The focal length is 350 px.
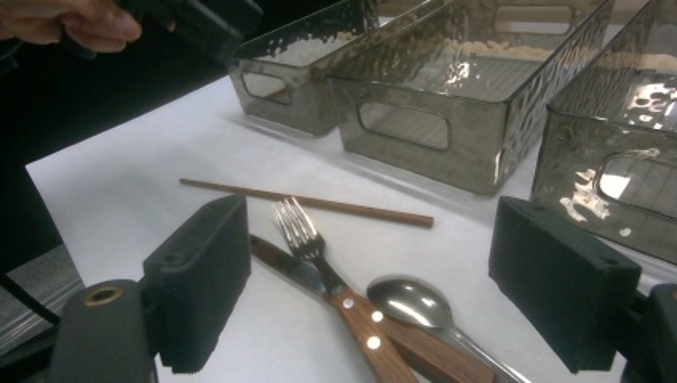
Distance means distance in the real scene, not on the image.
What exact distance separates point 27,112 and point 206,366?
1177 millimetres

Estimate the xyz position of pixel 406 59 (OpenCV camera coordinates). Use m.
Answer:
(0.075, -0.145, 0.377)

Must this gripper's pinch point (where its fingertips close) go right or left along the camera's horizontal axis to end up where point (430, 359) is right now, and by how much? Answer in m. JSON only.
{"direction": "right", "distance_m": 0.035}

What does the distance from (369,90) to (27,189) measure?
4.822 ft

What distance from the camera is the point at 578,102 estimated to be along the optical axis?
0.225 m

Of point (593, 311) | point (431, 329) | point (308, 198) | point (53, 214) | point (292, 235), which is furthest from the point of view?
point (53, 214)

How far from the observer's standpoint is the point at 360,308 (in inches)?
7.24

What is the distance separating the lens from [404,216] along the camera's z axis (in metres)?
0.251

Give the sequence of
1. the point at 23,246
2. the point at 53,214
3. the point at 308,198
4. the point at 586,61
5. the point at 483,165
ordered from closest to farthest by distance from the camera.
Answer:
the point at 483,165
the point at 308,198
the point at 586,61
the point at 53,214
the point at 23,246

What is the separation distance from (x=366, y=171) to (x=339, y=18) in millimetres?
327

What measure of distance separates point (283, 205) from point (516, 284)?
221 millimetres

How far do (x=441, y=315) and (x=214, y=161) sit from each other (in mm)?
280

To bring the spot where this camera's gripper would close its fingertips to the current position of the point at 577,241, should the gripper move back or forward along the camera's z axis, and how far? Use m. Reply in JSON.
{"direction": "back", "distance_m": 0.037}

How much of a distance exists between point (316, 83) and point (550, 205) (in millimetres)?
222

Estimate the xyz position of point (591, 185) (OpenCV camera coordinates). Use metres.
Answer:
(0.142, -0.004, 0.192)

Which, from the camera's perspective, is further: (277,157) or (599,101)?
(277,157)

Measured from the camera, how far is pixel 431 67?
424mm

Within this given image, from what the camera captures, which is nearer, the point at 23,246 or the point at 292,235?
the point at 292,235

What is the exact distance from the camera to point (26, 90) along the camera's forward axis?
0.948 meters

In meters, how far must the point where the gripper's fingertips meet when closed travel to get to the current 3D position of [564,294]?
0.057

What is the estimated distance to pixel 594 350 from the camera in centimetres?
7.1

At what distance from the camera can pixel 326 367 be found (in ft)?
0.596

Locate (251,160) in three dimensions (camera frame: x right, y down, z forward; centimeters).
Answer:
(-8.8, -3.3, 35.8)

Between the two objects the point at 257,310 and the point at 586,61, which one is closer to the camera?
the point at 257,310

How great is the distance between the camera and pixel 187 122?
18.30 inches

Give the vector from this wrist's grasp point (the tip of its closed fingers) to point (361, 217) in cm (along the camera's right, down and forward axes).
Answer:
(1.0, 1.1, 15.1)

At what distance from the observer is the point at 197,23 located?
22.9 cm
